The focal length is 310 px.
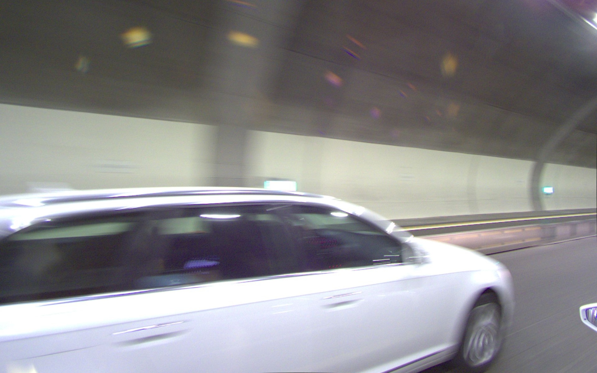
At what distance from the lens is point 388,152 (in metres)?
12.6

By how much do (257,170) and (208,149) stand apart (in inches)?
64.9

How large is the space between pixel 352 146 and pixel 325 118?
1.71 metres

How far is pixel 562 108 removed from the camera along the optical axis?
16.6 metres

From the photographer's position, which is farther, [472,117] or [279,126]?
[472,117]

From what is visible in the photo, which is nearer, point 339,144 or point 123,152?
point 123,152

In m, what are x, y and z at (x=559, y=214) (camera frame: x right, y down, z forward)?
(14.93, 1.39, 17.63)

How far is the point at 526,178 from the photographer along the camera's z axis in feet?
62.4

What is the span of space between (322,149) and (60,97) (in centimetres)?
744

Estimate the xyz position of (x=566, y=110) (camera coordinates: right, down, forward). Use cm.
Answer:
(1461, -414, 1683)

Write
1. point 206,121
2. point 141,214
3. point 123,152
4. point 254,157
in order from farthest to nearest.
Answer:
point 254,157 → point 206,121 → point 123,152 → point 141,214

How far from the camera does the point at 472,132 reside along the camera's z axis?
14.6 meters

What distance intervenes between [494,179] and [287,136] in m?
13.3

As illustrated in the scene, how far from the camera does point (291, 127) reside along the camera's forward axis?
10.1m

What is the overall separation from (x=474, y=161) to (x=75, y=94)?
654 inches

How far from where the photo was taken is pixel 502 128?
51.1 feet

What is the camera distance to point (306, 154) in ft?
35.0

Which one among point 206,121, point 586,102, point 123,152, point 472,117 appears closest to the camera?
point 123,152

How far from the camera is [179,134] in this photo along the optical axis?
849 cm

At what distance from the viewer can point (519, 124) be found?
16.0 m

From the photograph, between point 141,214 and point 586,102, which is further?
point 586,102

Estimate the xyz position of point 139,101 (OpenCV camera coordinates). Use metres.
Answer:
(-4.11, -2.14, 7.80)

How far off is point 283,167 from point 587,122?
2039 cm
